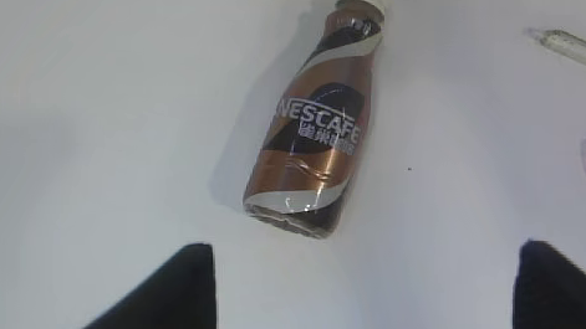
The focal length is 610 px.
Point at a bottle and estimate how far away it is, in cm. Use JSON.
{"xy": [302, 173], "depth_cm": 34.1}
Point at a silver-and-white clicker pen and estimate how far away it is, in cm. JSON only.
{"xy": [558, 40], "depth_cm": 43.7}
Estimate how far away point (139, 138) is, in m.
0.392
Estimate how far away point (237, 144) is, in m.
0.399
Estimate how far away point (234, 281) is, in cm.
38.2
